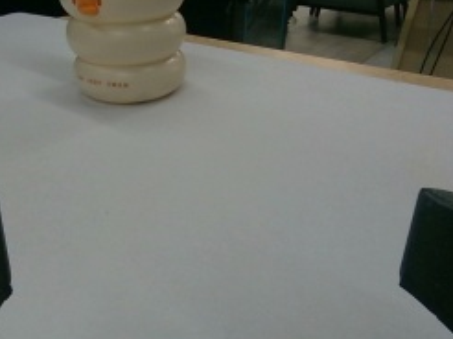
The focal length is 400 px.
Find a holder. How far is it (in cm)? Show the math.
Position in the image: (126, 45)
Opposite edges: (70, 47), (179, 47)
Span in the image = 179 − 70 = 109 px
Actual span ≈ 9.0 cm
Distance = focal length × actual span / span in the image = 400 × 9.0 / 109 = 33.0 cm
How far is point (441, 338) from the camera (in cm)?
15.5
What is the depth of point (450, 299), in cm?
7.0
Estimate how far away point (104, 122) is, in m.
0.320
